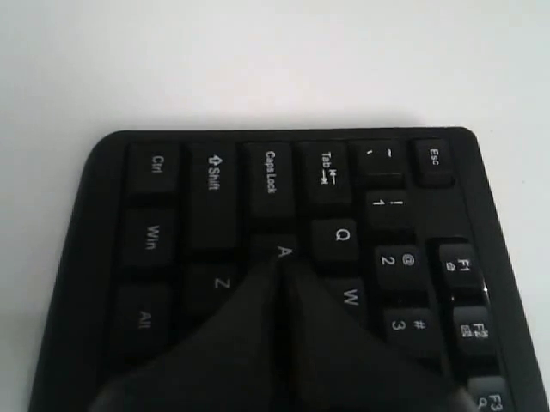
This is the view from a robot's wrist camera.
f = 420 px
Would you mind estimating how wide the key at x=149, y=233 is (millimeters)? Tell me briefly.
16 mm
